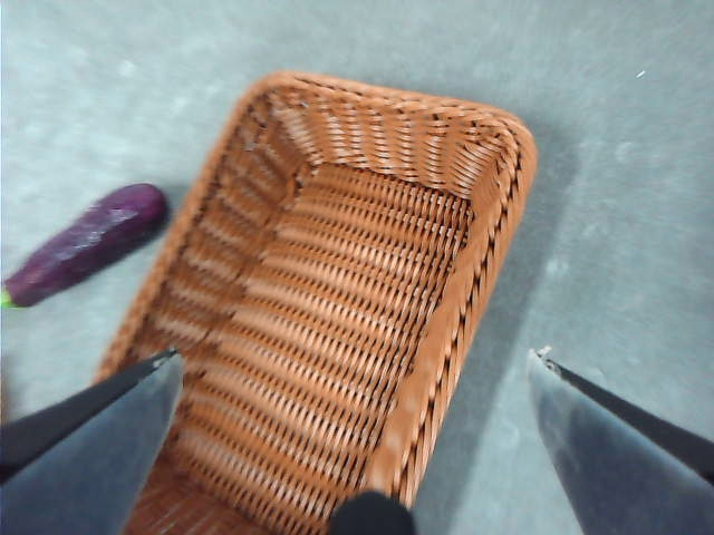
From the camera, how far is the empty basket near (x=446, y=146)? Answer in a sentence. From the viewpoint of this photo, the empty basket near (x=446, y=146) is 294 mm away.
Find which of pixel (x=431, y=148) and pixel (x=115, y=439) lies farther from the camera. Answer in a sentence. Between pixel (x=431, y=148) and pixel (x=115, y=439), the greater distance from the camera belongs to pixel (x=431, y=148).
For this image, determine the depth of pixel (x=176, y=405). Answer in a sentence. In this image, the depth of pixel (x=176, y=405) is roughly 116 mm.
